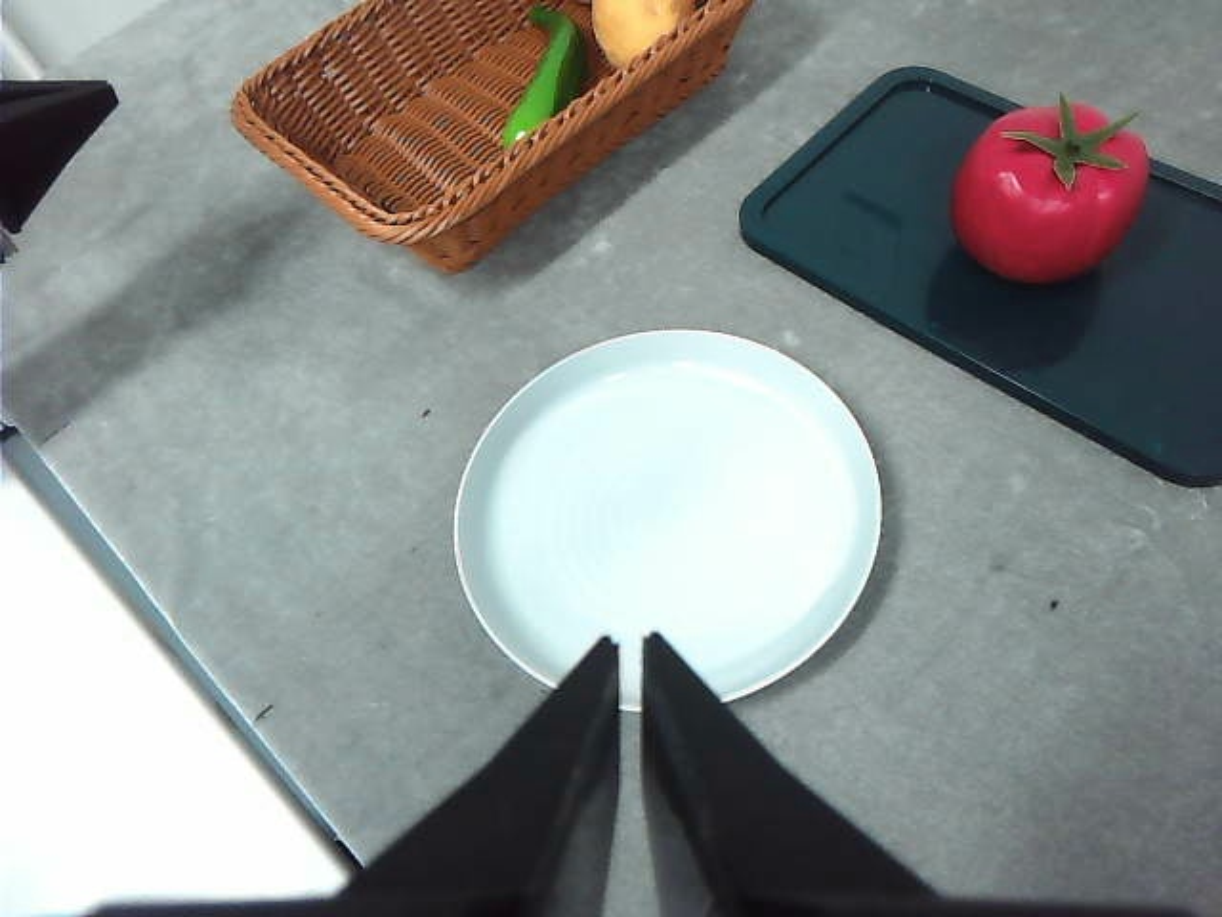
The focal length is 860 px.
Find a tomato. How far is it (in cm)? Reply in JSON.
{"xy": [1051, 190], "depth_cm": 36.9}
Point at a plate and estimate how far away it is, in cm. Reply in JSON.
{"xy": [669, 514], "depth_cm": 38.6}
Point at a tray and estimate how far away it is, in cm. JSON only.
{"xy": [1146, 363], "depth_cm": 38.6}
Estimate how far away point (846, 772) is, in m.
0.32
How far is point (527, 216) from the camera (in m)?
0.50
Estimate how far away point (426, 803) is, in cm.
34.2
